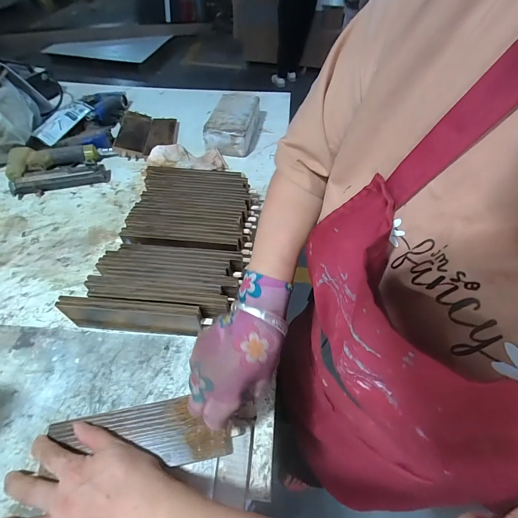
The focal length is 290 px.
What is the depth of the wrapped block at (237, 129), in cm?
72.9
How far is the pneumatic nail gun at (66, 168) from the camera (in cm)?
62.7
